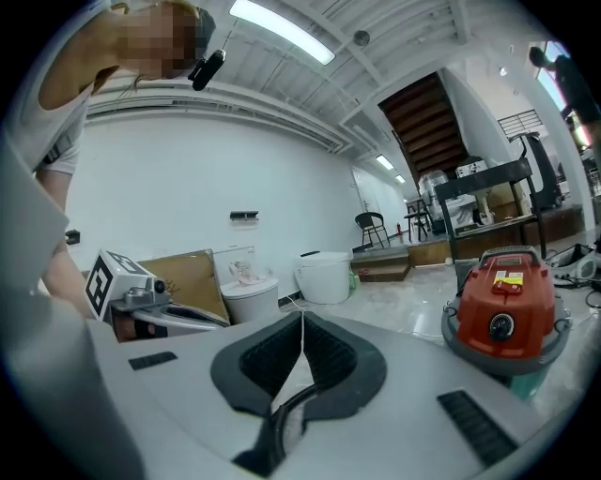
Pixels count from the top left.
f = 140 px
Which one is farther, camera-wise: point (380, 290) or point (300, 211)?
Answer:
Point (300, 211) is more distant.
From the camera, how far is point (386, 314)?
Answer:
85 centimetres or so.
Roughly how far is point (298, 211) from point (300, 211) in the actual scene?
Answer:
About 3 centimetres.
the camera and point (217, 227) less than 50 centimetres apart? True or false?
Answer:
False
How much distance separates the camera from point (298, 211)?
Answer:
Roughly 195 centimetres from the viewpoint.
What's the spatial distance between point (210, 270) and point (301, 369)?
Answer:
That's roughly 63 centimetres.
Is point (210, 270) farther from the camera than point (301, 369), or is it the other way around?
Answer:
Point (301, 369) is the farther one.
